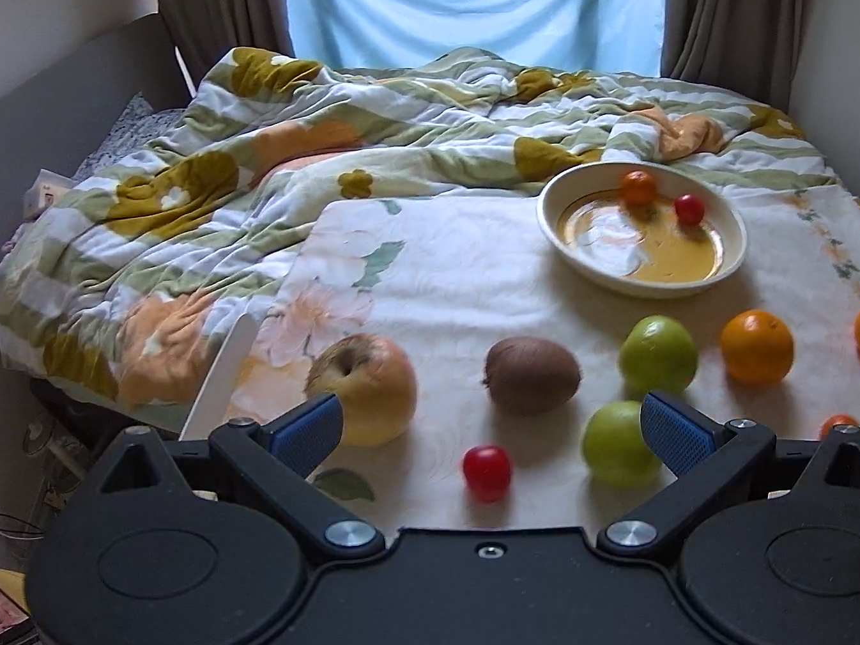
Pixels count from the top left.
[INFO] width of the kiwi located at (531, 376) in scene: 6.1 cm
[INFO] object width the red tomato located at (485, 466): 2.7 cm
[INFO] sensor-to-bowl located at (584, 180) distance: 47.0 cm
